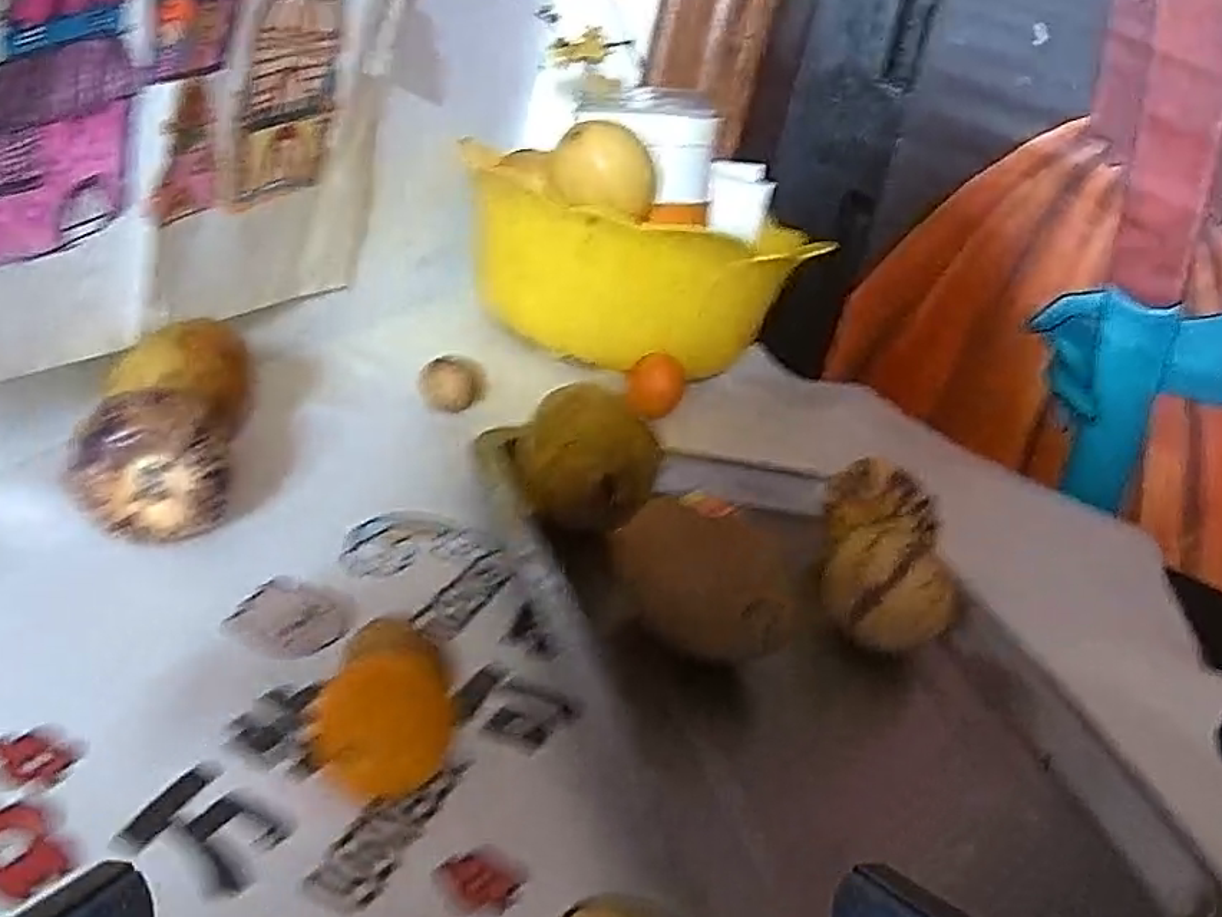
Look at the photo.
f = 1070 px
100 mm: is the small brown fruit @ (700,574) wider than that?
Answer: Nope.
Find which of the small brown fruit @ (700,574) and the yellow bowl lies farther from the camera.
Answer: The yellow bowl.
